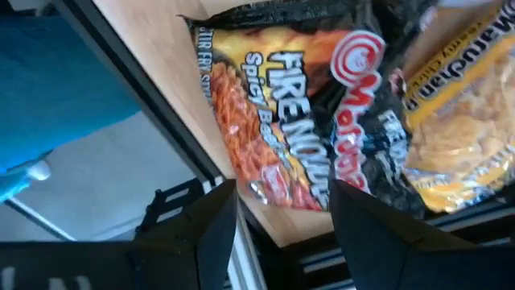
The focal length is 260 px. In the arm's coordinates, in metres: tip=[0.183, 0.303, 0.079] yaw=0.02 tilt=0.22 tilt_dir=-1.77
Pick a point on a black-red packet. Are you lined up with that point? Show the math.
Black-red packet: pixel (302, 121)
Where the gripper would land: (288, 142)
Offset right in the picture ~ 0.006 m
Offset up in the picture ~ 0.013 m
Picture right, in the arm's axes = (cos(yaw), sin(yaw)) = (cos(0.02), sin(0.02)) = (1.000, 0.020)
Picture up, in the arm's axes = (-sin(yaw), cos(yaw)) = (-0.020, 1.000)
Move = offset right * picture right + offset up * picture up = 0.006 * (1.000, 0.020) + 0.013 * (-0.020, 1.000) = (0.006, 0.013) m
New position = tip + move = (0.183, 0.303) + (0.006, 0.013) = (0.189, 0.316) m
Length of the move = sqrt(0.006**2 + 0.013**2) = 0.014 m
Lined up (within 0.02 m)? 0.014 < 0.02, so yes
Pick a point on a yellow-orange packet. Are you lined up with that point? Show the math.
Yellow-orange packet: pixel (466, 121)
Where the gripper would land: (288, 142)
Offset right in the picture ~ 0.097 m
Offset up in the picture ~ 0.010 m
Picture right, in the arm's axes = (cos(yaw), sin(yaw)) = (cos(0.02), sin(0.02)) = (1.000, 0.020)
Picture up, in the arm's axes = (-sin(yaw), cos(yaw)) = (-0.020, 1.000)
Move = offset right * picture right + offset up * picture up = 0.097 * (1.000, 0.020) + 0.010 * (-0.020, 1.000) = (0.097, 0.012) m
New position = tip + move = (0.183, 0.303) + (0.097, 0.012) = (0.280, 0.315) m
Length of the move = sqrt(0.097**2 + 0.012**2) = 0.098 m
Lined up (within 0.02 m)? 0.098 >= 0.02, so no
